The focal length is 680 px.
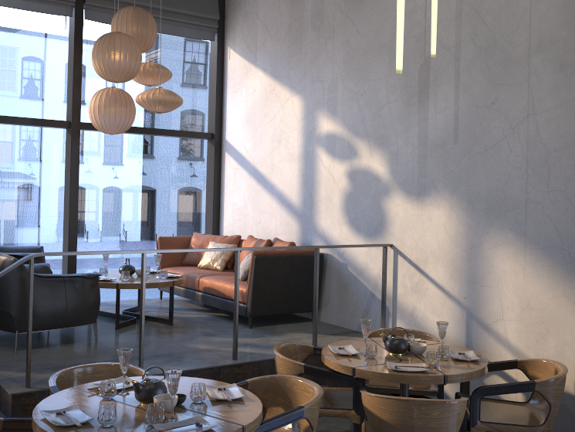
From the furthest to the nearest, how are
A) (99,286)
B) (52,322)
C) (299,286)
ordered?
(299,286), (99,286), (52,322)

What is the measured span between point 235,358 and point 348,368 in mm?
1248

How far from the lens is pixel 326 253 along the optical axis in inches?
272

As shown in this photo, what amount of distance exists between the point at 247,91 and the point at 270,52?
63cm

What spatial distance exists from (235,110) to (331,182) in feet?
7.01

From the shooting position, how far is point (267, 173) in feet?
25.6

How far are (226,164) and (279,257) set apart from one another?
2394 mm

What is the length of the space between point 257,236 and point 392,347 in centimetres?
360

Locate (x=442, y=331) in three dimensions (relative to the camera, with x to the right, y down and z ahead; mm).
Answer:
(1030, 767, 4585)

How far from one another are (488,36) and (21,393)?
4.18 m

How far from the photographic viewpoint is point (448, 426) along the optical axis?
11.9 ft

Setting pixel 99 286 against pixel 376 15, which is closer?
pixel 99 286

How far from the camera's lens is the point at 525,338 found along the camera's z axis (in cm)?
501

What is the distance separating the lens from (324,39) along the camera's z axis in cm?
695

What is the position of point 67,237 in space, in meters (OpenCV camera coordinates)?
(-2.46, 0.24, 7.64)

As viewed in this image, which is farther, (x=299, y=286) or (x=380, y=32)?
(x=299, y=286)

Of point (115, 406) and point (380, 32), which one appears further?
point (380, 32)

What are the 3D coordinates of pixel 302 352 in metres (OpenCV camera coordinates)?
(0.11, 0.98, 4.98)

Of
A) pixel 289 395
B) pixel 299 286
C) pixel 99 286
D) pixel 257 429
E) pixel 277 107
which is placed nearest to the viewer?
pixel 257 429

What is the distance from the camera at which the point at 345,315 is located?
667 centimetres

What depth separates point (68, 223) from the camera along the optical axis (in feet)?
25.0

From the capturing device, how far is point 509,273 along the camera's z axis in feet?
16.8

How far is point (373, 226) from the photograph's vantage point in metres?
6.35
